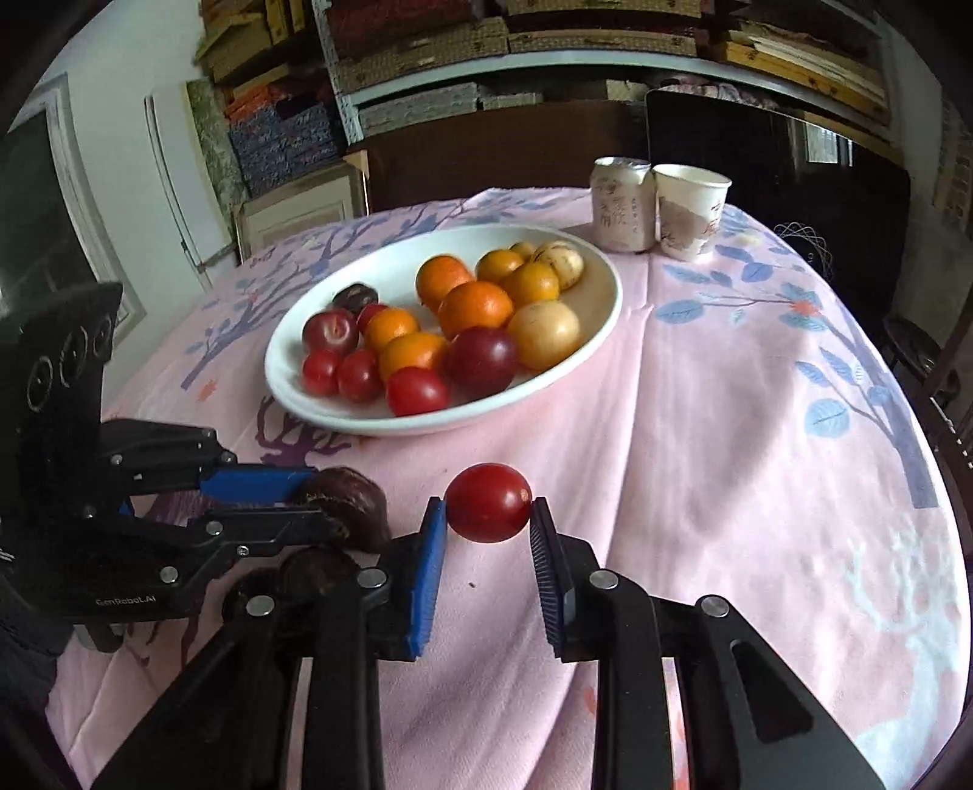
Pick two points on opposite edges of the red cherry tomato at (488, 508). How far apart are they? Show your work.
True size ~ 2.8 cm
Edges: (488, 462), (488, 543)
Size in the image = 543 - 462 = 81 px
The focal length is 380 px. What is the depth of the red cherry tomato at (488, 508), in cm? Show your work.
Depth = focal length * true size / size in the image = 380 * 2.8 / 81 = 13.1 cm
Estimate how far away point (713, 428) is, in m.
0.170
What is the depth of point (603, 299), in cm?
22.7
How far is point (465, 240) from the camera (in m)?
0.337
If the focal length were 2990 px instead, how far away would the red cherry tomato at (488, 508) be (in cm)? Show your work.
Depth = focal length * true size / size in the image = 2990 * 2.8 / 81 = 103.4 cm
